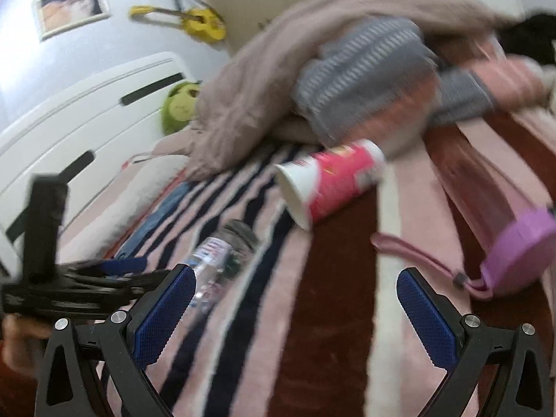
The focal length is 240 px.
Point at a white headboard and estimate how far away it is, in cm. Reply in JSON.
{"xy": [127, 100], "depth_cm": 90.2}
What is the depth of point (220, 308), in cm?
23.6
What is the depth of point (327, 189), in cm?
25.3
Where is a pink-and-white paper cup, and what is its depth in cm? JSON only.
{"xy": [317, 184], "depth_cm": 24.8}
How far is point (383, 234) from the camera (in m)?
0.22
